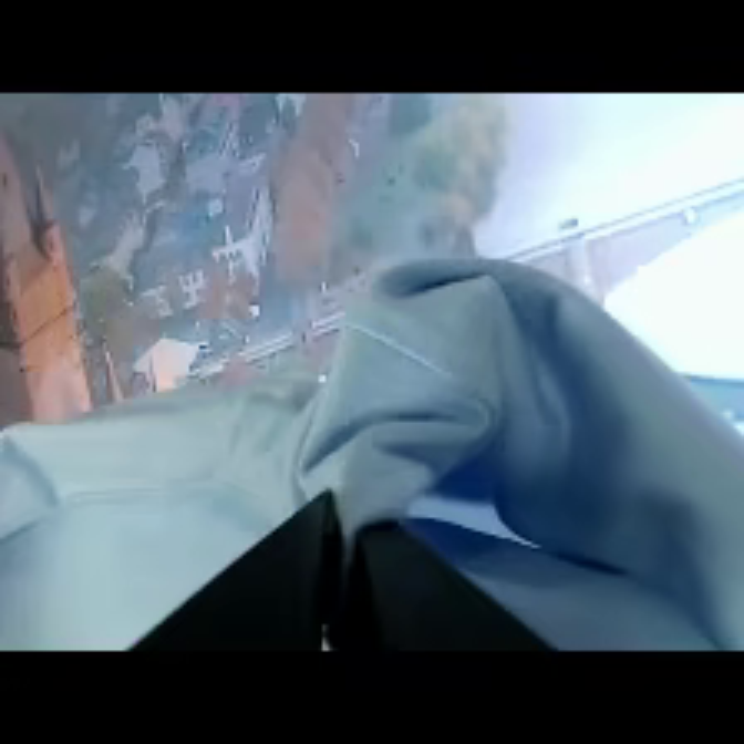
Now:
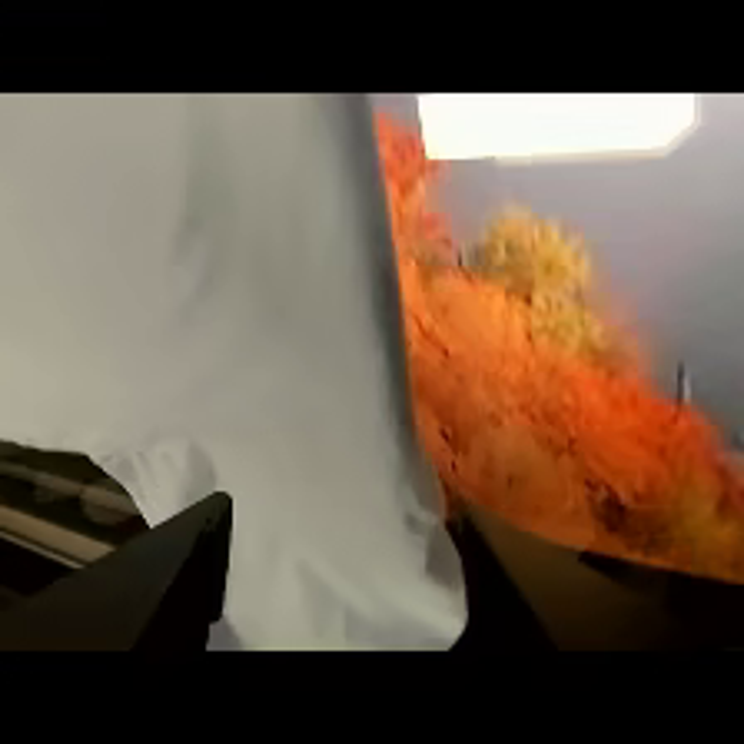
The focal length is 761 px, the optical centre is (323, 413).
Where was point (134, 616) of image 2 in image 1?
on the gripper
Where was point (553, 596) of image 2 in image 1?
on the gripper
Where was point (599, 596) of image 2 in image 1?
on the gripper
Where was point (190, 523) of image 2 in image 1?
on the gripper
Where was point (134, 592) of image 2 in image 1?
on the gripper
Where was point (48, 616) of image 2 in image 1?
on the gripper
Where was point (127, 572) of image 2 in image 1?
on the gripper
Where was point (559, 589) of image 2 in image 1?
on the gripper
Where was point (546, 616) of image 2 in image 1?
on the gripper
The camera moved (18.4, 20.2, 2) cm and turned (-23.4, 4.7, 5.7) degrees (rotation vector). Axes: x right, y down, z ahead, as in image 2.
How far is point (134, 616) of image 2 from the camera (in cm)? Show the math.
Same point in image 1: it moves with the camera, so can't triangulate
Estimated depth ≈ 10.9 cm
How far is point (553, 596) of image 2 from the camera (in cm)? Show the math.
Same point in image 1: it moves with the camera, so can't triangulate
Estimated depth ≈ 11.5 cm
